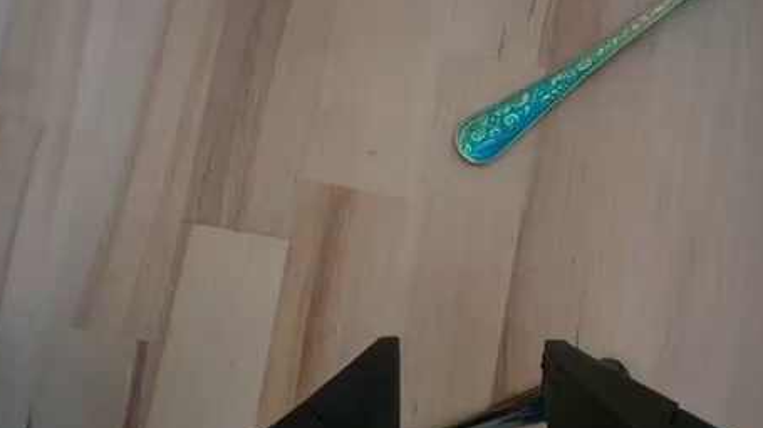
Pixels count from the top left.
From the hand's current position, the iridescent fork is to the right.
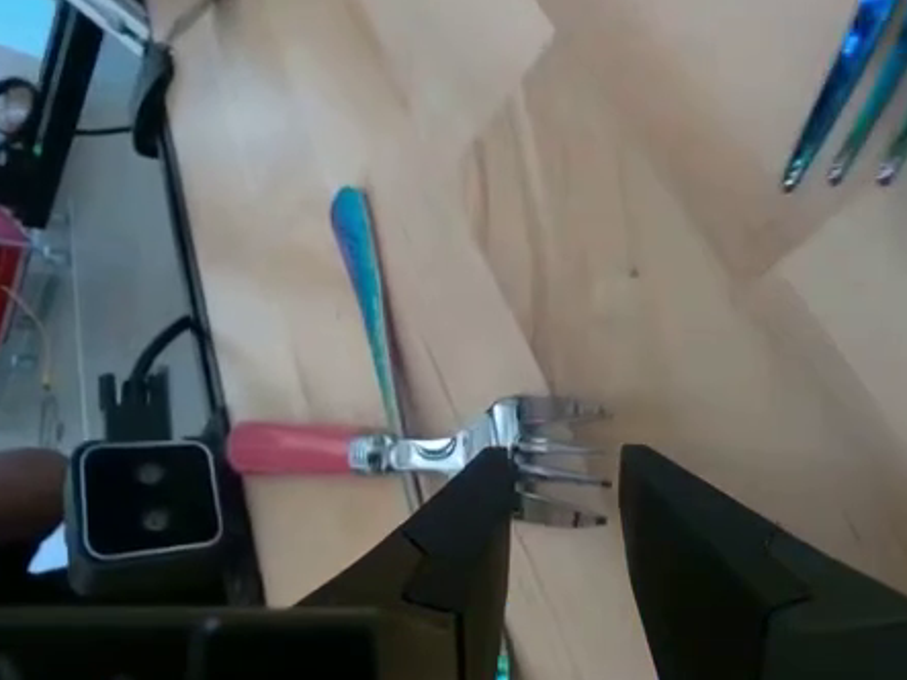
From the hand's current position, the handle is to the left.
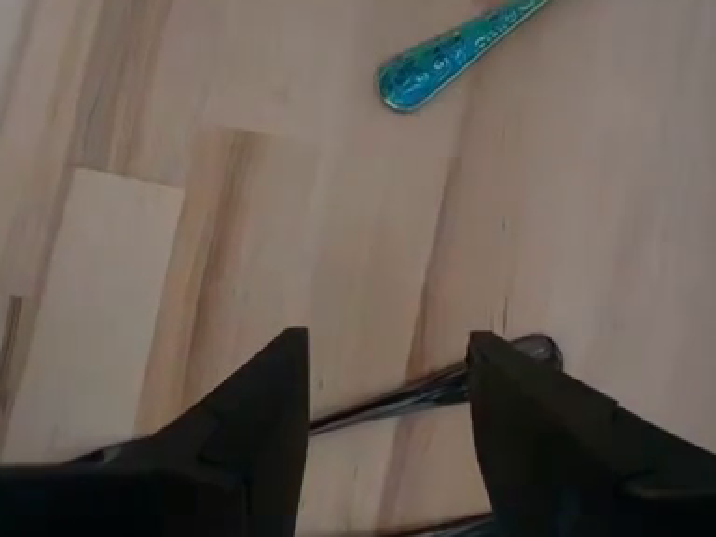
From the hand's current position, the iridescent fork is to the right.
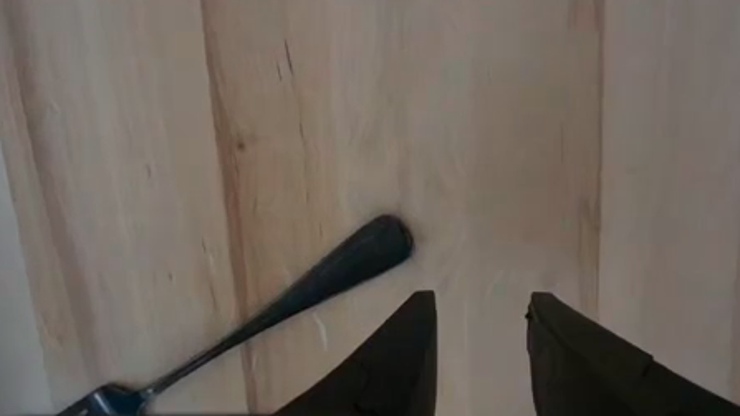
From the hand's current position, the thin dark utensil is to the left.
